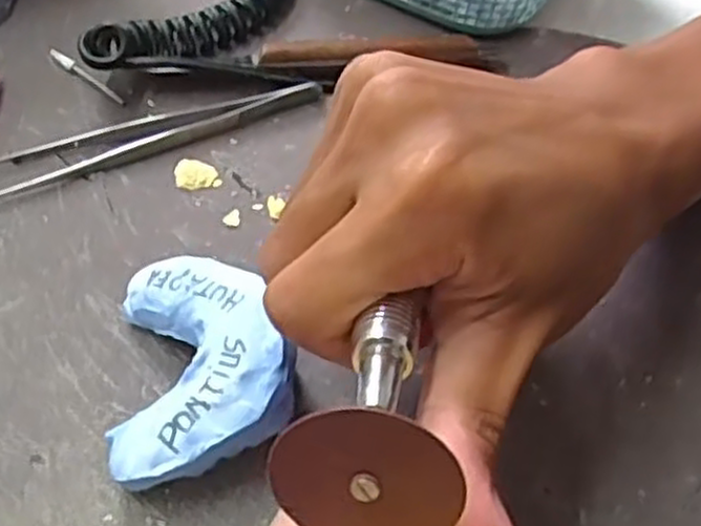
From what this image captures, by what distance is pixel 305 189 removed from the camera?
0.20 metres

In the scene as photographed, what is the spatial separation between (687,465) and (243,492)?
0.13 m

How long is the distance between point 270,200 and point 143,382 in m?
0.08

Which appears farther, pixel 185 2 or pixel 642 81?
pixel 185 2

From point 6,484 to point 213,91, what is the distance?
0.17m

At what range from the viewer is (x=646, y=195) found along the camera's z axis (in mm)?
220

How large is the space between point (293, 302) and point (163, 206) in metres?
0.12

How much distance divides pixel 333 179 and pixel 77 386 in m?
0.11

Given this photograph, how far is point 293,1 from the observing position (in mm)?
359

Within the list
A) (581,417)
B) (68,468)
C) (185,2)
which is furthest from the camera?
(185,2)

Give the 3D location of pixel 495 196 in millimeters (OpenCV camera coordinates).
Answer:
(31, -15, 177)

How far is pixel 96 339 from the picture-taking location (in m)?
0.26

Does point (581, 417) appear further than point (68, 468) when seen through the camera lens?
Yes

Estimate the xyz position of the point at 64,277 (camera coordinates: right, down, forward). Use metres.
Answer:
(-0.096, 0.005, 0.267)

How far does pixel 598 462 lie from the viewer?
0.25 metres

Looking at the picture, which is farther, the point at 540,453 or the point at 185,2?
the point at 185,2

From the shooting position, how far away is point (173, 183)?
0.29 meters

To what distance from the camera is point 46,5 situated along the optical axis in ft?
1.12

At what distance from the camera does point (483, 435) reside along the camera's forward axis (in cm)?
17.6

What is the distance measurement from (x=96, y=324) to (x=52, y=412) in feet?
0.10

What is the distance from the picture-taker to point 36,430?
0.24 meters

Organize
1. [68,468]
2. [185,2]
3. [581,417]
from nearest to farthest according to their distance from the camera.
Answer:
1. [68,468]
2. [581,417]
3. [185,2]

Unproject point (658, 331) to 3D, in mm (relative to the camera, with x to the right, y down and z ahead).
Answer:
(100, 22, 279)
